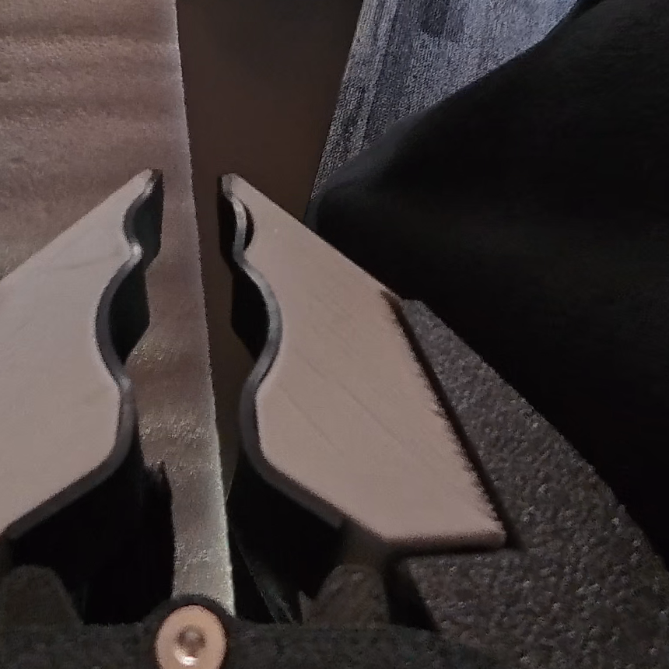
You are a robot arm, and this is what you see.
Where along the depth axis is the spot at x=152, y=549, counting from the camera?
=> About 18.9cm.
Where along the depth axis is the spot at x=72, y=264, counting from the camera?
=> About 9.5cm.
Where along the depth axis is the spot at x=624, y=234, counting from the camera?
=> About 18.0cm.
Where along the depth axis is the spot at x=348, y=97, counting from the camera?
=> About 154.0cm.
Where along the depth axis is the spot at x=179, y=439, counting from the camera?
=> About 19.9cm.
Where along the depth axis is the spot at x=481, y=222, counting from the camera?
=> About 22.4cm.
